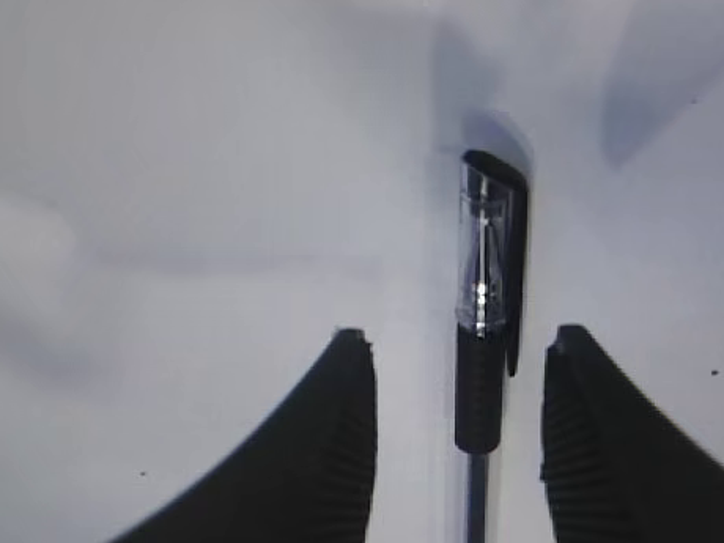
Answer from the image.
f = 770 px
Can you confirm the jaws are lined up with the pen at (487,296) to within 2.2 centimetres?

Yep.

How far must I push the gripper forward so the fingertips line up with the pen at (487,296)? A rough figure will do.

3 centimetres.

